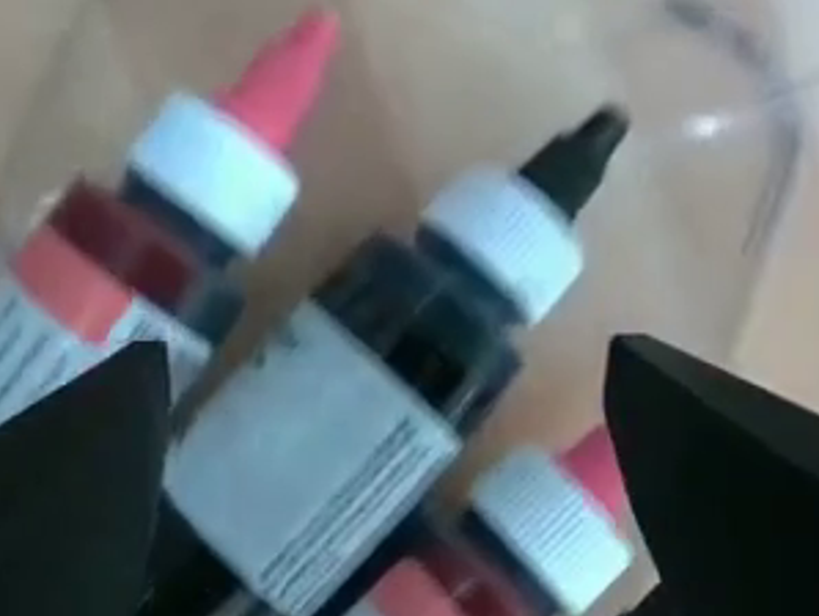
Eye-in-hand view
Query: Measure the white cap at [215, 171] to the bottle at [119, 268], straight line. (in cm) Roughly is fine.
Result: 2 centimetres
